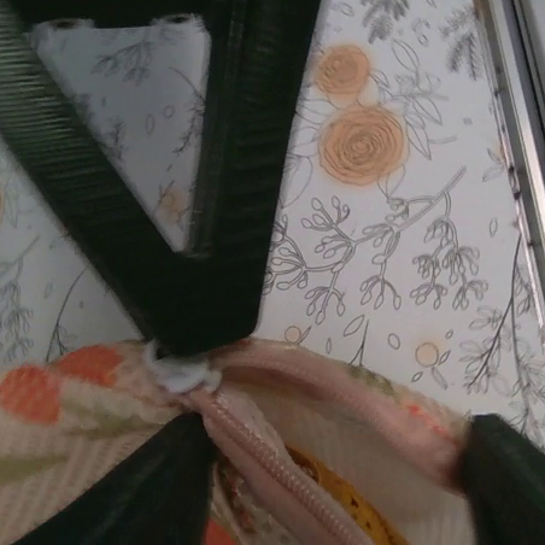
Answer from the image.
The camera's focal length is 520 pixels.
1. How far do I need to slide sideways to line up with the bag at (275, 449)? (Unit: centimetres) Count right as positive.
-1.1
